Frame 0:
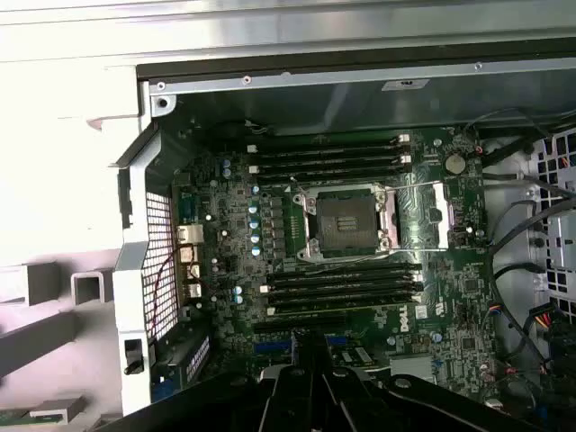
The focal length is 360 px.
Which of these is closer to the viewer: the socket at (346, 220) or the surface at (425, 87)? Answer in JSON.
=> {"result": "surface at (425, 87)"}
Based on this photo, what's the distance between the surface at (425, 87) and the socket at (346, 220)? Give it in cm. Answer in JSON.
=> {"result_cm": 14.5}
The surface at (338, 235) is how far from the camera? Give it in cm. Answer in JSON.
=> {"result_cm": 35.5}
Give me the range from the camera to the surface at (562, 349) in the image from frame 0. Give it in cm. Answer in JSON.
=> {"result_cm": 32.1}
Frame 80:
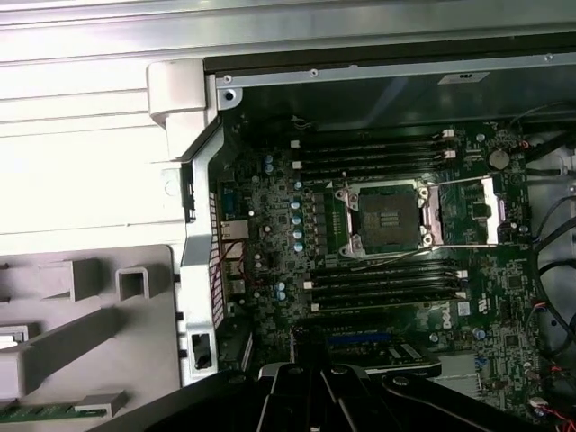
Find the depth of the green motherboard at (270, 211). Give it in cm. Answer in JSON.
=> {"result_cm": 35.4}
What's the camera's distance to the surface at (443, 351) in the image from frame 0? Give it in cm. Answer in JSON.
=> {"result_cm": 35.6}
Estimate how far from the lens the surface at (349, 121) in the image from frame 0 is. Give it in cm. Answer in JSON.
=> {"result_cm": 32.4}
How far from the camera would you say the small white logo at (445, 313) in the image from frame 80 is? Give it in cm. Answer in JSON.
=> {"result_cm": 35.3}
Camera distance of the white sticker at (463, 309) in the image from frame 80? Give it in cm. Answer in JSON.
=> {"result_cm": 35.3}
